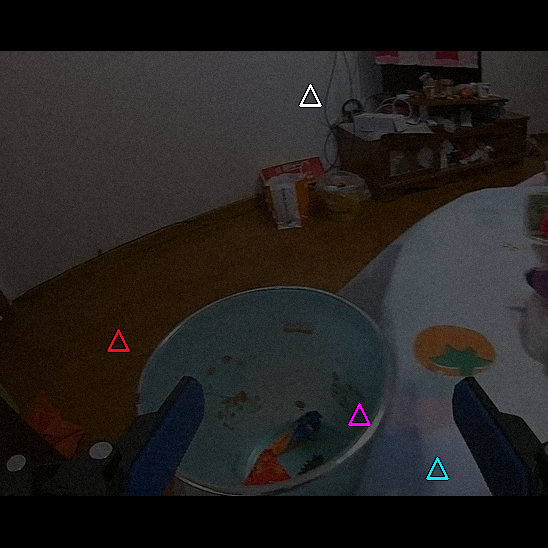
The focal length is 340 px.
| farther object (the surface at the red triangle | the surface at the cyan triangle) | The surface at the red triangle. |
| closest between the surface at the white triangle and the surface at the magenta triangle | The surface at the magenta triangle. |
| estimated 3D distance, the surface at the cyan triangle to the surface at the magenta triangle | 223 mm. |
